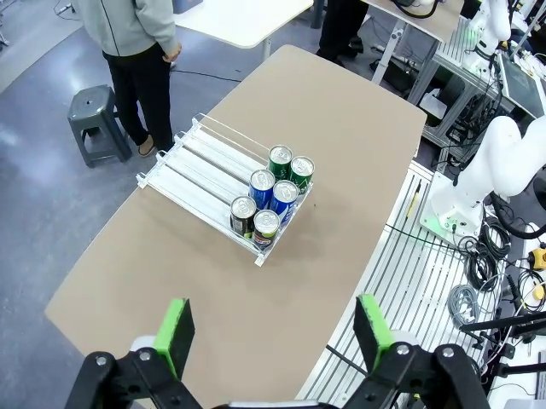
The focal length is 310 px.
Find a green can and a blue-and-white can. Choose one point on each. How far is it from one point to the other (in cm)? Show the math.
Green can: at (279, 153), depth: about 65.6 cm
Blue-and-white can: at (285, 191), depth: about 61.7 cm
Offset in the image plane: about 8.4 cm
Depth offset = 65.6 - 61.7 = 3.9 cm
Total distance = sqrt(offset in the image plane^2 + depth offset^2) = sqrt(8.4^2 + 3.9^2) = 9.3 cm
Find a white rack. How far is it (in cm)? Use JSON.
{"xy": [206, 170], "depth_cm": 77.7}
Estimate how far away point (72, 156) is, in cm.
175.5
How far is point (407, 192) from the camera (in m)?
0.987
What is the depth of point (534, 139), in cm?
53.6
